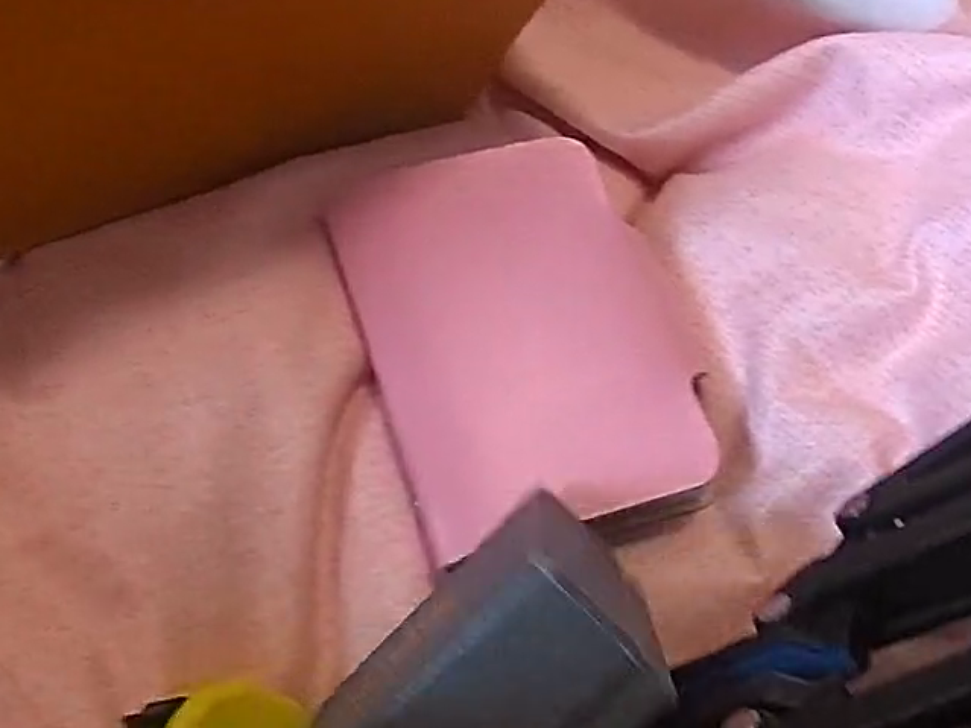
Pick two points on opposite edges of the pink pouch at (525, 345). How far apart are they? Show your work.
Actual size ≈ 7.9 cm
Endpoints: (380, 392), (674, 298)
Apparent size = sqrt((674 - 380)^2 + (392 - 298)^2) = 309 px
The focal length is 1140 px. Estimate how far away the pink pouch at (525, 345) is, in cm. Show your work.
Distance from the camera = focal length * actual size / apparent size = 1140 * 7.9 / 309 = 29.1 cm
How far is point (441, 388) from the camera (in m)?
0.269
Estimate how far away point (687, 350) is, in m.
0.277
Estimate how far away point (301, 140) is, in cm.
29.1
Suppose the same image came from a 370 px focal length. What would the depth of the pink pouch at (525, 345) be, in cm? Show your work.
Distance from the camera = focal length * actual size / apparent size = 370 * 7.9 / 309 = 9.5 cm
